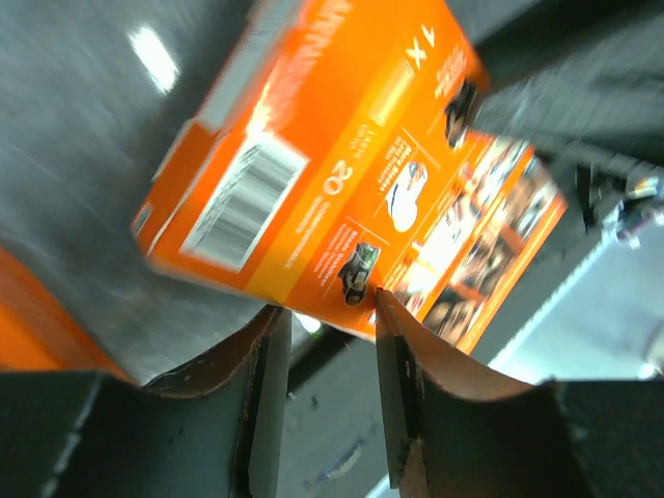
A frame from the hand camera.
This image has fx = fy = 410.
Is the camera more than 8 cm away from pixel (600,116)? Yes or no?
Yes
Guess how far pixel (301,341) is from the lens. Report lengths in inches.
6.9 in
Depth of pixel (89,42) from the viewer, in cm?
9.7 cm
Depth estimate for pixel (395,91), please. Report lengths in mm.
112 mm
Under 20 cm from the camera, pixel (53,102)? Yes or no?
Yes
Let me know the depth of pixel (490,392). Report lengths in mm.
61 mm
